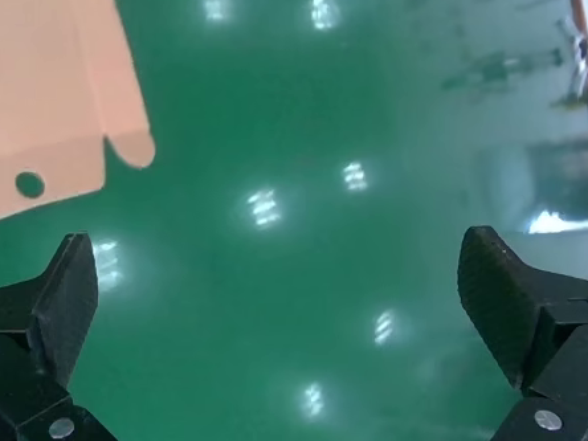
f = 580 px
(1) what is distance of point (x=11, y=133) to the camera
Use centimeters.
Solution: 44.4 cm
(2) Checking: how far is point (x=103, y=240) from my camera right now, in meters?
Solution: 0.531 m
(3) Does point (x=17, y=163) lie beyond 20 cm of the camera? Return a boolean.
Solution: true
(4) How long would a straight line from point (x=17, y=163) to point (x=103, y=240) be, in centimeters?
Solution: 11.5 cm
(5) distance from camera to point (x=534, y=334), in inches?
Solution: 4.7 in
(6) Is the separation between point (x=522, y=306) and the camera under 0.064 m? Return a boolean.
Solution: false
